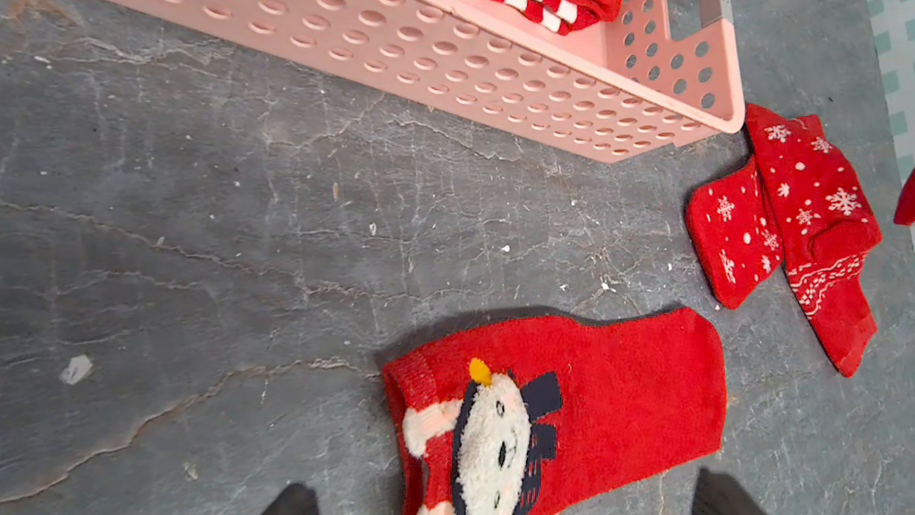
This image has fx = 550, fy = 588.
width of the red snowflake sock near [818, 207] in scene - 8 centimetres
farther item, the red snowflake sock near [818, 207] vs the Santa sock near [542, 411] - the red snowflake sock
